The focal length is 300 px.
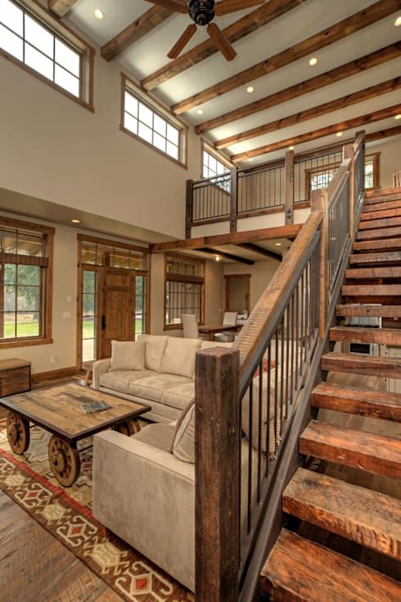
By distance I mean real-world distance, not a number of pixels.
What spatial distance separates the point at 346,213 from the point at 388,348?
7.58 ft

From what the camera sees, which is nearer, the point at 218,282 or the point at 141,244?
the point at 141,244

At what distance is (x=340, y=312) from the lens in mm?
2184

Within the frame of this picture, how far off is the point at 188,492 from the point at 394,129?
27.3 ft

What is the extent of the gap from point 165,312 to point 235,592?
6737 mm

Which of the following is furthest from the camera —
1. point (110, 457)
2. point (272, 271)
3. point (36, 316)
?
point (272, 271)

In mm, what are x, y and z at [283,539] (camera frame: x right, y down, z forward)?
(326, 937, 1171)

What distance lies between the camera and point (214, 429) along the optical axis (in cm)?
86

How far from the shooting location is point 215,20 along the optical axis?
4.37 metres

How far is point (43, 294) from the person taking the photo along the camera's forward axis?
16.4 ft

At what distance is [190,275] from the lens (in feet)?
28.5

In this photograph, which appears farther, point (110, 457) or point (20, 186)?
point (20, 186)

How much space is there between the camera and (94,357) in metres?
5.82

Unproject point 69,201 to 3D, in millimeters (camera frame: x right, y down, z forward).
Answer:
(-1885, -1436, 4305)

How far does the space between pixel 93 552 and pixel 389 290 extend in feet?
8.18

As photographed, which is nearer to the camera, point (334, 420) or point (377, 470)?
point (377, 470)

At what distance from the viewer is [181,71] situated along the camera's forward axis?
5008 mm

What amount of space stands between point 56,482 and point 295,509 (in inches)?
71.2

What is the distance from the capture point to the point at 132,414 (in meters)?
2.39

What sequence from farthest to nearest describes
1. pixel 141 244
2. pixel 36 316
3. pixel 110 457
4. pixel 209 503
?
pixel 141 244 > pixel 36 316 > pixel 110 457 > pixel 209 503

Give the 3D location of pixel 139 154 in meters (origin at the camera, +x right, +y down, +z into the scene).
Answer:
(-1.12, -2.69, 5.45)

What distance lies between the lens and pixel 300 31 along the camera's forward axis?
445cm

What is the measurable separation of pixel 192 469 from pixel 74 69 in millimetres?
5674
